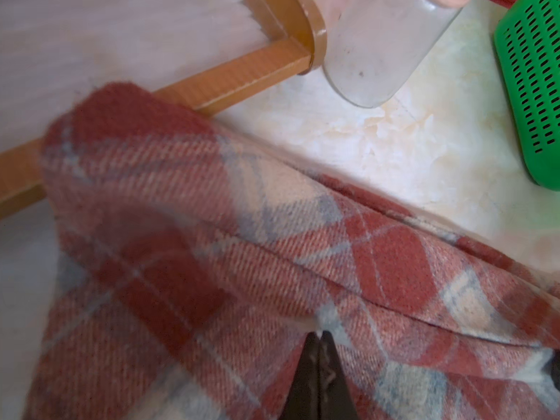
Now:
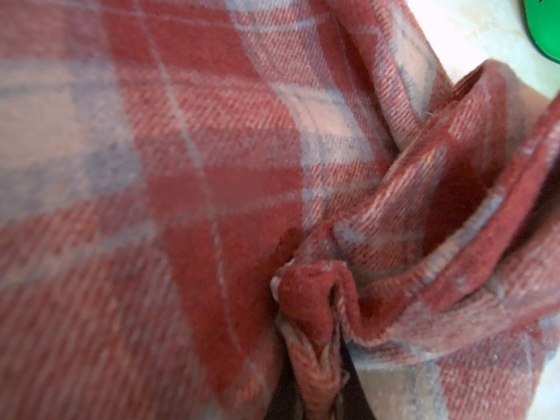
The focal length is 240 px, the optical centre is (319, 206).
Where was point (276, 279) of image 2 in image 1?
out of view
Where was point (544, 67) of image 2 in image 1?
[540, 200]
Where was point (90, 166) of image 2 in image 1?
out of view
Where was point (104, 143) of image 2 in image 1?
out of view
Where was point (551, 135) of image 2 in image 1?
out of view
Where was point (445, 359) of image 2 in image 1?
out of view
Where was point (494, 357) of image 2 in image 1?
out of view
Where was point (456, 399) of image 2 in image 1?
out of view
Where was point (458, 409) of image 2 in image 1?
out of view
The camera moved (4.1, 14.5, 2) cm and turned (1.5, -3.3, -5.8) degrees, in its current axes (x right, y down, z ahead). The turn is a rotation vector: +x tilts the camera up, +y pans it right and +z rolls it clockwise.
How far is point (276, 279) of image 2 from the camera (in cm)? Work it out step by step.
Match in image 1: out of view, so can't triangulate
Depth ≈ 8.4 cm
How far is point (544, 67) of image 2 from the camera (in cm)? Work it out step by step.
Match in image 1: (540, 200)
Lens distortion: small, but non-square pixels can throw off triangulation
Depth ≈ 22.1 cm
